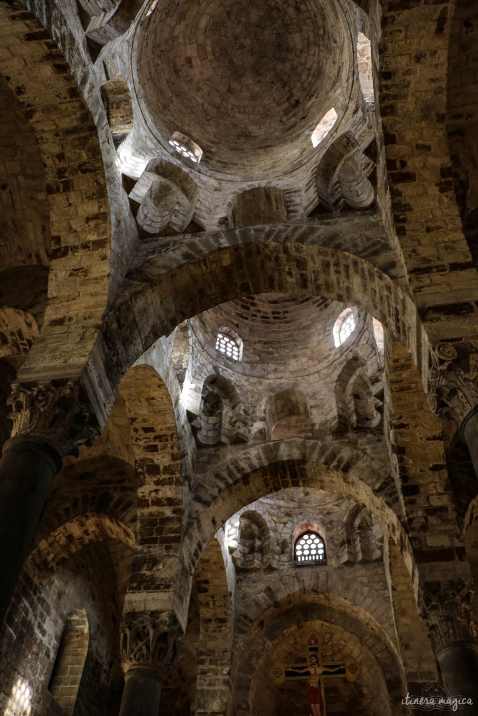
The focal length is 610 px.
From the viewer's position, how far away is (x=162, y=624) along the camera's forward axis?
7.96 metres

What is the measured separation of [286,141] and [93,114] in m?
5.51

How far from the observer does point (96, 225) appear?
24.6 ft

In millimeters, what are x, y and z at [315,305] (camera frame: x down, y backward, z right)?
(-1178, -13820, 1739)

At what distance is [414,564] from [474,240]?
4.18m

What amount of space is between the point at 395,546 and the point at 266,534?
3.40 metres

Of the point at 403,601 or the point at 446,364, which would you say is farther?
the point at 403,601

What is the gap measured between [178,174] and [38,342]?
4.68 m

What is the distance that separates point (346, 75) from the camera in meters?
10.6

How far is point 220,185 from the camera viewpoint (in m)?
10.7

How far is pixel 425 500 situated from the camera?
8.52 metres

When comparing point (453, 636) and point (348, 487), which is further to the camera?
point (348, 487)

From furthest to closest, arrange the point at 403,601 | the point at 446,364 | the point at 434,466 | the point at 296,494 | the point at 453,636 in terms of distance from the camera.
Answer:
1. the point at 296,494
2. the point at 403,601
3. the point at 434,466
4. the point at 453,636
5. the point at 446,364

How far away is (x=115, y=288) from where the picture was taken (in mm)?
7301

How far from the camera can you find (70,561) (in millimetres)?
11359

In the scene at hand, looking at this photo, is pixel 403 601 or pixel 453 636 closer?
pixel 453 636

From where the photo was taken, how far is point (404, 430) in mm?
8758

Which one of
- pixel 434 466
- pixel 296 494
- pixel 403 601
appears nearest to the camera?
pixel 434 466

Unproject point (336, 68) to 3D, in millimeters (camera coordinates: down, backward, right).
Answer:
(-5392, -11375, 1808)

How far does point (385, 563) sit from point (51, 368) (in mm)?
7637

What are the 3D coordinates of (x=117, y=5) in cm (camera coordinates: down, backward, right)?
(-460, -798, -159)

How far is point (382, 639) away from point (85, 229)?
931cm

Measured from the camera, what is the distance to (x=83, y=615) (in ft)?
37.6
